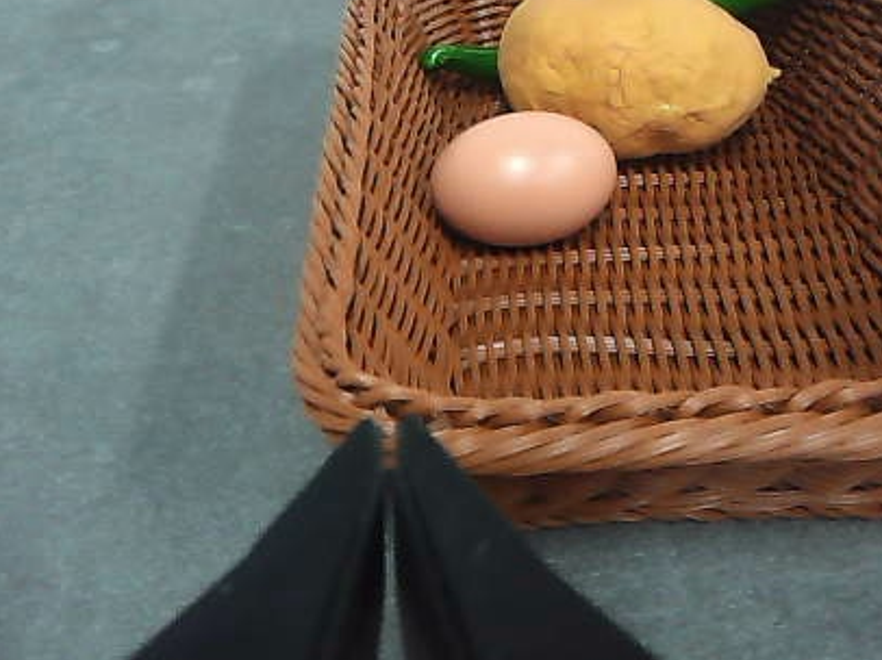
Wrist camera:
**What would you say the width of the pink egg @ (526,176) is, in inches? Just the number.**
2.3

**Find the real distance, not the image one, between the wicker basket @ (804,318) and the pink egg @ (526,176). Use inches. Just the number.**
3.6

